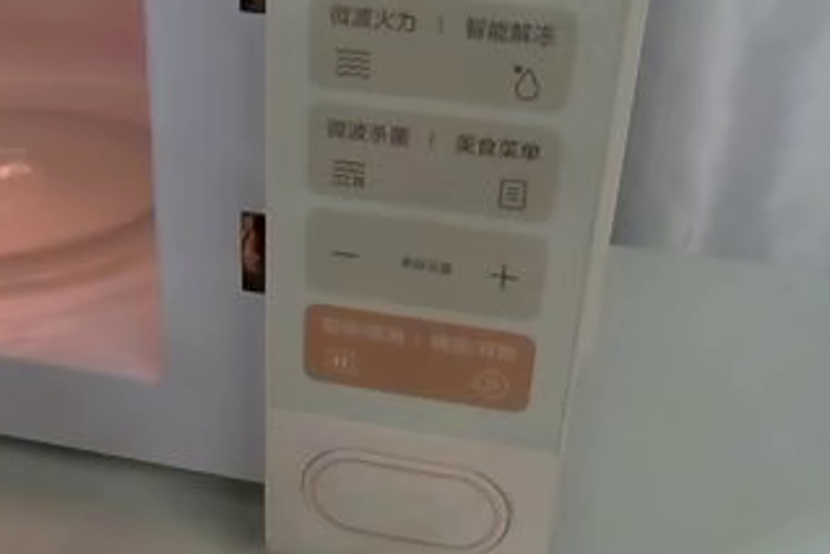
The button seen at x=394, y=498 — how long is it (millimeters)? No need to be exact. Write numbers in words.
fifty-seven millimetres
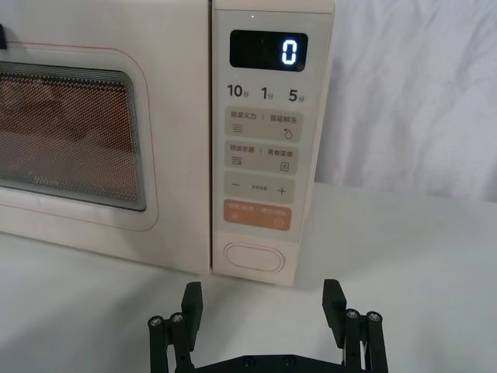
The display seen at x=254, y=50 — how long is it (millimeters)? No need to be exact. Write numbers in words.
fifty-two millimetres
